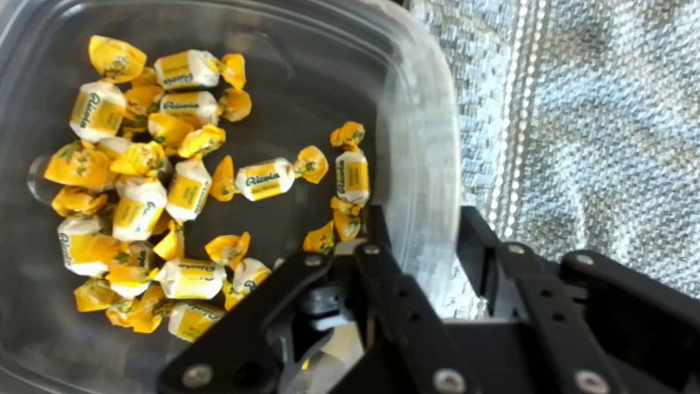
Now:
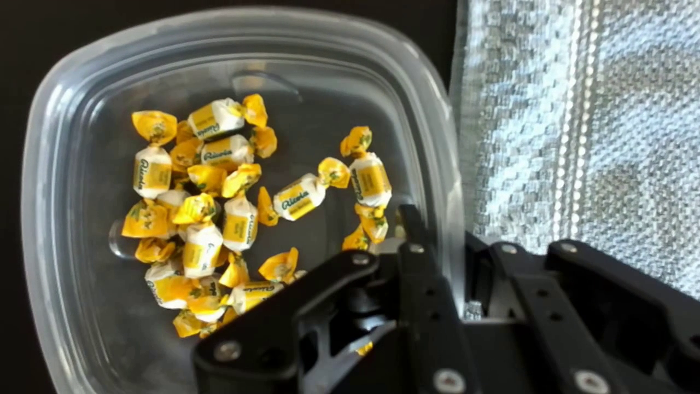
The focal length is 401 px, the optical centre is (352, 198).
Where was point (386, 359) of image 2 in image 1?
on the gripper
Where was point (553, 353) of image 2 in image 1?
on the gripper
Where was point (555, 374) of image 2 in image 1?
on the gripper
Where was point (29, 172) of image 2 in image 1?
out of view
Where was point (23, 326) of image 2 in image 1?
out of view
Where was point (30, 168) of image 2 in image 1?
out of view
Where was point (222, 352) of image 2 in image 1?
on the gripper
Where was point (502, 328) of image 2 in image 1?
on the gripper
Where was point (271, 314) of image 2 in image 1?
on the gripper
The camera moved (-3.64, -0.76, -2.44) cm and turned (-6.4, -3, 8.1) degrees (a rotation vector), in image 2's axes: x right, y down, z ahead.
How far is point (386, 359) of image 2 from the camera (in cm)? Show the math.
Match in image 1: it moves with the camera, so can't triangulate
Depth by eye ≈ 8.5 cm
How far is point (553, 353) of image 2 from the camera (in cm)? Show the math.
Match in image 1: it moves with the camera, so can't triangulate
Depth by eye ≈ 7.5 cm
